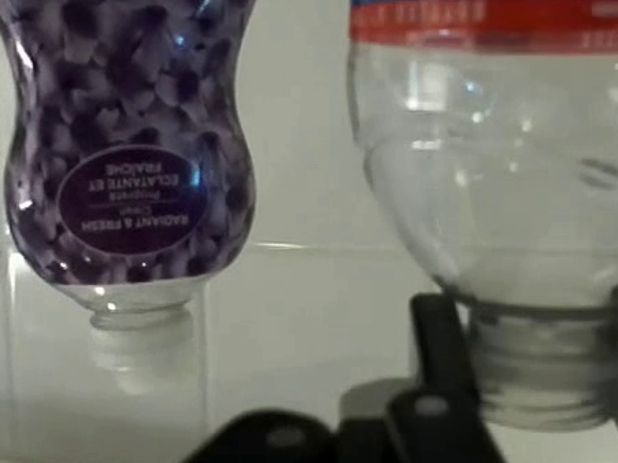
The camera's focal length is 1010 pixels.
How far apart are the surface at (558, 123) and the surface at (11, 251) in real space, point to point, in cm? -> 40.2
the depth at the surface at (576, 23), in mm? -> 131
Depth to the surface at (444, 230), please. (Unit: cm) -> 15.0
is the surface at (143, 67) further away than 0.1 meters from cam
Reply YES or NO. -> YES
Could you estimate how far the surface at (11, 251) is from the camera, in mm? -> 496
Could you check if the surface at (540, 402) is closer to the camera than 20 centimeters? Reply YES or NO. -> YES
